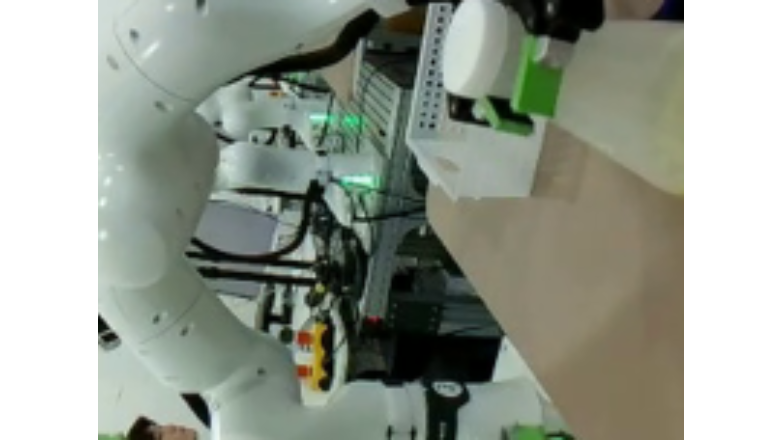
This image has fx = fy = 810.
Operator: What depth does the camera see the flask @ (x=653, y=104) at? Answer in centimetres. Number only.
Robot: 44.6
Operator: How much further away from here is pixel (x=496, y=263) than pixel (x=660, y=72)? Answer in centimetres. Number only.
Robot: 37.5
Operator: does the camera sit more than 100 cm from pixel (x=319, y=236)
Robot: yes
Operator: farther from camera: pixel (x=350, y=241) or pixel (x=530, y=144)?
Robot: pixel (x=350, y=241)
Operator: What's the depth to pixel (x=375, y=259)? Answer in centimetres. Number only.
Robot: 200.9
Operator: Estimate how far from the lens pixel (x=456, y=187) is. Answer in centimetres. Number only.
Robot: 74.5
